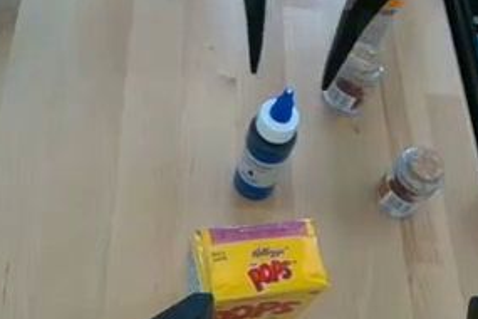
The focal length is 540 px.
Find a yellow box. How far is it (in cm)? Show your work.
Position in the image: (255, 262)
Endpoints: (192, 288), (325, 273)
Size in pixels = sqrt((325 - 192)**2 + (288 - 273)**2) = 134 px
Real size ~ 7.1 cm
Distance from the camera = focal length * real size / size in pixels = 540 * 7.1 / 134 = 28.6 cm
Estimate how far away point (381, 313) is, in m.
0.429
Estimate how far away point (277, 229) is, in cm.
29.7
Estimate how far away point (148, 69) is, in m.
0.471
